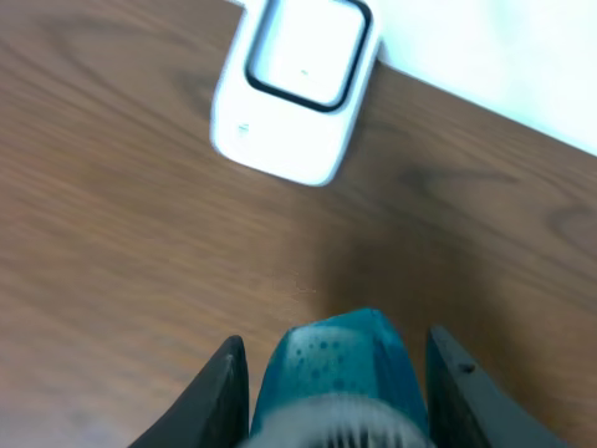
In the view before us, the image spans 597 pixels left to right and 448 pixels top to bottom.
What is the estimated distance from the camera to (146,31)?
332mm

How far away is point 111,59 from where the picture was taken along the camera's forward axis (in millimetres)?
318

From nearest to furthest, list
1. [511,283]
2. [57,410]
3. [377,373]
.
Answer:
[377,373] < [57,410] < [511,283]

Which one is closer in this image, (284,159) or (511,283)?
(284,159)

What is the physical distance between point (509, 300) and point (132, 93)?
0.329m

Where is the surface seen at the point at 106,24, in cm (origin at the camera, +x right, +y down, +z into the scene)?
(-15.2, -15.9, 32.8)

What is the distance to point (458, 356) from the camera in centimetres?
7.6

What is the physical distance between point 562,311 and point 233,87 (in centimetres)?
30.1

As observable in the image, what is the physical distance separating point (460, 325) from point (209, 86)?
0.875 feet

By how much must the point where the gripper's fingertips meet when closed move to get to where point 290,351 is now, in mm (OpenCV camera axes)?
(-8, -8, -11)

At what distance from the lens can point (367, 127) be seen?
1.105 ft

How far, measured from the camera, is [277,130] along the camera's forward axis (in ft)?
0.830

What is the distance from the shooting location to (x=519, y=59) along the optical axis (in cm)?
31.0

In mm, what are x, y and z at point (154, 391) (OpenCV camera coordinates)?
(-85, 100, 245)

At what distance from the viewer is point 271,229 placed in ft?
0.958

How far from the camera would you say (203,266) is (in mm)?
275

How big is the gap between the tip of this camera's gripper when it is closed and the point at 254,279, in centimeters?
18.6

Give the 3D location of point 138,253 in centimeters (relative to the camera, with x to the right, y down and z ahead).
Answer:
(-10.4, 1.9, 27.1)

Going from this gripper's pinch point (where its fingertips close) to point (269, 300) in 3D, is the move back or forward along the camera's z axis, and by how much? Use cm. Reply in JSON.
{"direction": "forward", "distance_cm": 17.9}

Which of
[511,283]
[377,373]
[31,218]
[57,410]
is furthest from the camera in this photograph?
[511,283]

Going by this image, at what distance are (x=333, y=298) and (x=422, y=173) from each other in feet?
0.431

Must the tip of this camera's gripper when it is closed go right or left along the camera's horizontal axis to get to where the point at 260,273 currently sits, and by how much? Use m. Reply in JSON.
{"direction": "left", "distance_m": 0.032}

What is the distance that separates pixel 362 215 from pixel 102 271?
0.183 metres

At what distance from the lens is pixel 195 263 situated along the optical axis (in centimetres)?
27.5

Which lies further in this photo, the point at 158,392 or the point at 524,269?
the point at 524,269

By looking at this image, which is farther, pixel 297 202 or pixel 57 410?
pixel 297 202

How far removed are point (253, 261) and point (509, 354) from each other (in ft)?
0.657
